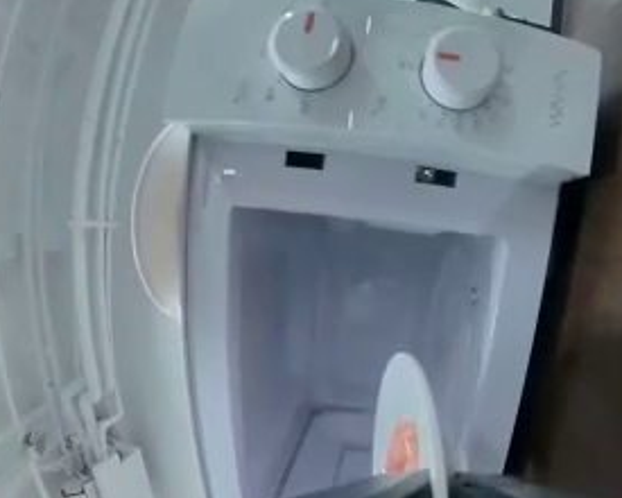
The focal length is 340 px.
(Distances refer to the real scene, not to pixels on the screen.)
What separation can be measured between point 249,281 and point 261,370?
0.09 metres

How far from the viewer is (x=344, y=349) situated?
46.7cm

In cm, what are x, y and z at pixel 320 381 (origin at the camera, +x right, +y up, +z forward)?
(0.6, -18.7, 47.5)

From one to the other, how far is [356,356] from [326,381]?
0.189 ft

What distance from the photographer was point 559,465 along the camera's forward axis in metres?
0.14

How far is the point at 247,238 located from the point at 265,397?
159 millimetres

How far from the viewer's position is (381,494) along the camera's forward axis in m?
0.08

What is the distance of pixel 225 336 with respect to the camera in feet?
0.75

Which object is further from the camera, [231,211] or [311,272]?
[311,272]

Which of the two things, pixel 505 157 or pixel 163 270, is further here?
pixel 163 270

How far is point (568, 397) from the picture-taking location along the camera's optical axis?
0.15 m

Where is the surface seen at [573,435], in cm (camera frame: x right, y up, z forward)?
(14.1, -10.6, 13.3)

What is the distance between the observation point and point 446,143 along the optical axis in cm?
16.2

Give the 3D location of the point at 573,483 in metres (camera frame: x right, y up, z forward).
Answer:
(0.134, -0.130, 0.121)

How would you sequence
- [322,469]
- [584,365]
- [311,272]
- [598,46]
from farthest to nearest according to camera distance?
[311,272] > [322,469] > [598,46] > [584,365]

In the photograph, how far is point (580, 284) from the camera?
0.16m

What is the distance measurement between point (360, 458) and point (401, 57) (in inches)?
17.04

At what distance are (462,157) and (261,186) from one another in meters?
0.12

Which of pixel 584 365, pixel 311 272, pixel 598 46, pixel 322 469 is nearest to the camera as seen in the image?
pixel 584 365

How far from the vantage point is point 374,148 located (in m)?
0.19

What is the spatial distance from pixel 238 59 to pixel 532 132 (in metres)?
0.16

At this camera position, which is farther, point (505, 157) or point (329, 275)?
point (329, 275)

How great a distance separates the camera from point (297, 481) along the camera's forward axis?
0.33m
